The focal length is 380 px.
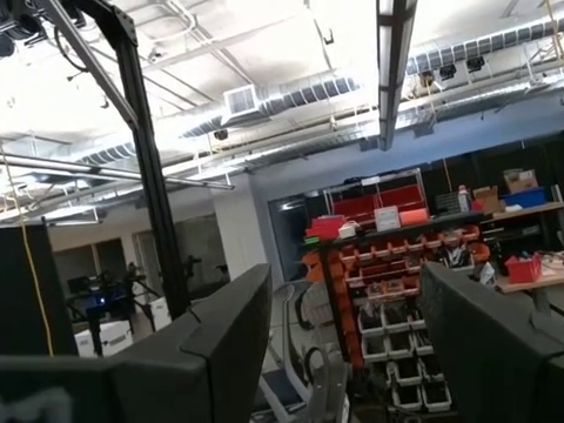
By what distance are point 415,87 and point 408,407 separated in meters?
3.71

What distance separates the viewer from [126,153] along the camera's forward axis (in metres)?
4.28

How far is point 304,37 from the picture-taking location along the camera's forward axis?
350.5cm

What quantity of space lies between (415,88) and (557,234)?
7.906 ft

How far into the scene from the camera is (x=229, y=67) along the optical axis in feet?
12.41

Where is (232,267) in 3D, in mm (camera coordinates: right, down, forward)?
(-706, 806, 5536)

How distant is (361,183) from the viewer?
16.965 feet

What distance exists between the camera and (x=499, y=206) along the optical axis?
4545mm

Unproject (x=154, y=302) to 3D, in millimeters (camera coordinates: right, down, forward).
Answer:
(-1600, 1152, 4896)

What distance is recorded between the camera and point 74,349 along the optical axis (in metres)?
2.49

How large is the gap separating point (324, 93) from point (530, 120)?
281.3 centimetres

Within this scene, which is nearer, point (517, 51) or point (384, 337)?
point (384, 337)

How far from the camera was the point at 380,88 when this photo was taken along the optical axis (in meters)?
3.19

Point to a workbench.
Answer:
(552,276)

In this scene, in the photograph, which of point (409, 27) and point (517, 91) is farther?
point (517, 91)

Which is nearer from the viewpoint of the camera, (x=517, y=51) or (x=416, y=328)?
(x=416, y=328)

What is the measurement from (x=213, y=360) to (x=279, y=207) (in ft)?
18.12

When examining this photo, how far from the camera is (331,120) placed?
16.377 feet
